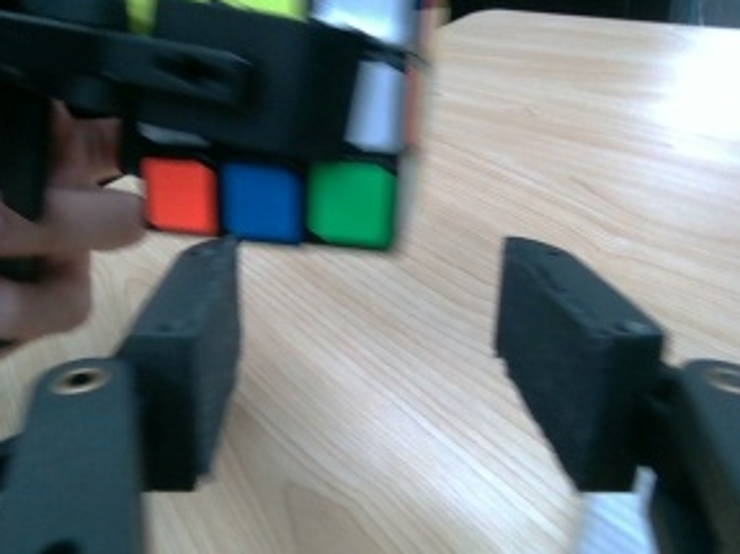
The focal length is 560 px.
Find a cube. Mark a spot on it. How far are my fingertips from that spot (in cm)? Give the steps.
Where the fingertips would meet: pixel (367, 277), depth ~ 11.2 cm
Cube: pixel (295, 194), depth ~ 8.5 cm
Ahead = object depth - fingertip depth = 8.5 - 11.2 = -2.7 cm
Right of the fingertips ~ -1.3 cm
Down from the fingertips ~ -1.4 cm
Straight-line distance = sqrt(ahead**2 + right**2 + down**2) = sqrt((-2.7)**2 + (-1.3)**2 + (-1.4)**2) = 3.3 cm
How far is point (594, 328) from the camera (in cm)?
8.7
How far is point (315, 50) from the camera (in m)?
0.075
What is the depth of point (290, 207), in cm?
8.6
